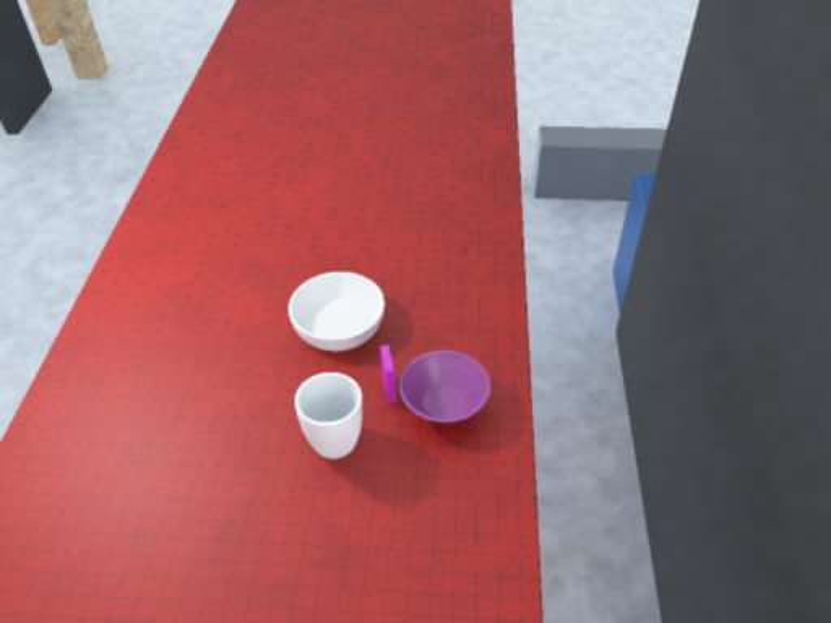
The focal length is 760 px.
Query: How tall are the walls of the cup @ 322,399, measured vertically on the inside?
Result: 6.6 centimeters.
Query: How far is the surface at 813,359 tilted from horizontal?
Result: 90 deg.
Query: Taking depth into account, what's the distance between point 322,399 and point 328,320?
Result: 14.4 centimeters.
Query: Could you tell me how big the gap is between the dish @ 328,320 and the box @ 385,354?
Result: 4.2 centimeters.
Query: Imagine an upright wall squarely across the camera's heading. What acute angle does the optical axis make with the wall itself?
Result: 44 deg.
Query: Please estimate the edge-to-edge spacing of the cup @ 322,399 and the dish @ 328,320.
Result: 7.7 centimeters.
